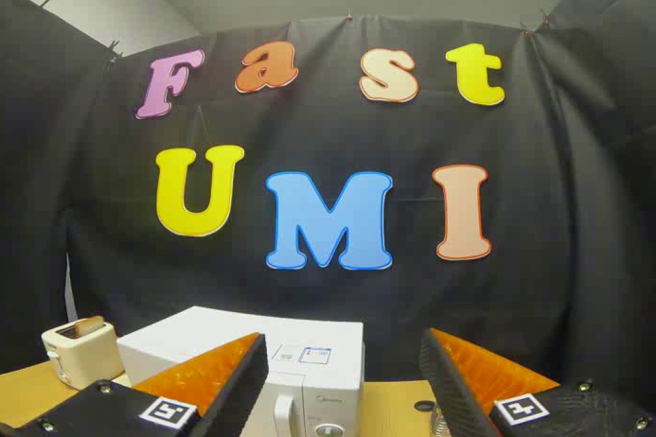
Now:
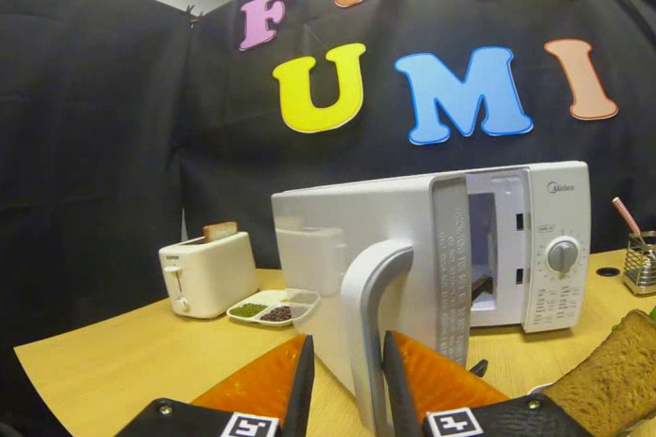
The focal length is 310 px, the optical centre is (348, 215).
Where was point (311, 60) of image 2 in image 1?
[192, 154]
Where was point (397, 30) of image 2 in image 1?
[282, 135]
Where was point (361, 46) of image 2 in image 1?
[240, 150]
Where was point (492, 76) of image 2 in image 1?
[362, 206]
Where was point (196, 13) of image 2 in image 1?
[118, 52]
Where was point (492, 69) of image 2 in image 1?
[364, 199]
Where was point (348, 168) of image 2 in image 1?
[206, 272]
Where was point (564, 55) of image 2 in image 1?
[451, 185]
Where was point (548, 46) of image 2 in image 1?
[437, 173]
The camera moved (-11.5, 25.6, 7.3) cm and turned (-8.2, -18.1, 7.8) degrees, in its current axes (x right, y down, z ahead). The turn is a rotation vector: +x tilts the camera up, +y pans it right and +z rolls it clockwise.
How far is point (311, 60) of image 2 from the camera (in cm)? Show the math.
In image 1: (192, 154)
Lens distortion: too large to triangulate
Depth ≈ 88.6 cm
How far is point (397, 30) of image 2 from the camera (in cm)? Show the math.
In image 1: (282, 135)
Lens distortion: too large to triangulate
Depth ≈ 77.8 cm
